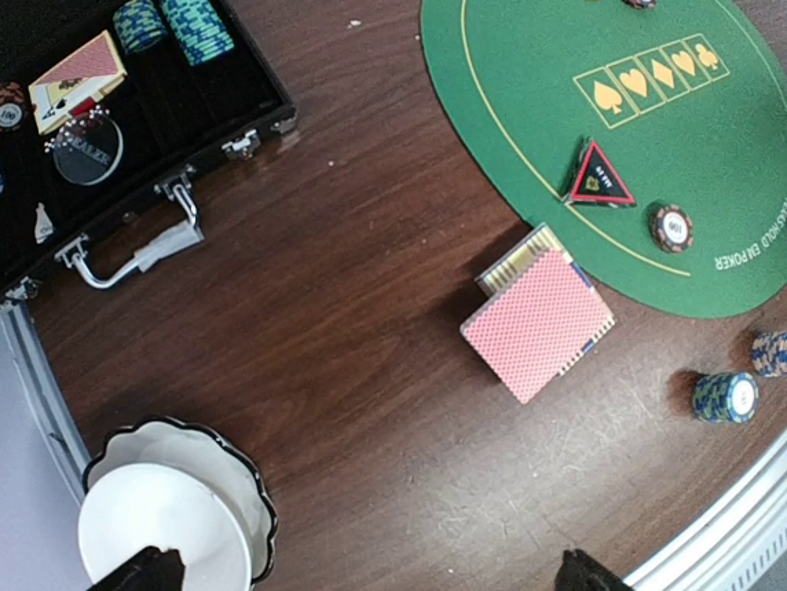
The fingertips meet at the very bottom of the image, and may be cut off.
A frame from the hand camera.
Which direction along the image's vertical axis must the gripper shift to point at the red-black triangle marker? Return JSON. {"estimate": "up"}
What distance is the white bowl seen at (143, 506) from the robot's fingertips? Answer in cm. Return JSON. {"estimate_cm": 20.9}
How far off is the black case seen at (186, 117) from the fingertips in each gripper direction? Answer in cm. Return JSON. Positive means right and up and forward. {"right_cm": -13.8, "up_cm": 11.6, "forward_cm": 29.4}
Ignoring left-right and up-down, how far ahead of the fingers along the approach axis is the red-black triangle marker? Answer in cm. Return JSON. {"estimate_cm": 27.8}
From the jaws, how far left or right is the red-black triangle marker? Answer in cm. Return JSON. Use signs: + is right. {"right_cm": 18.5}
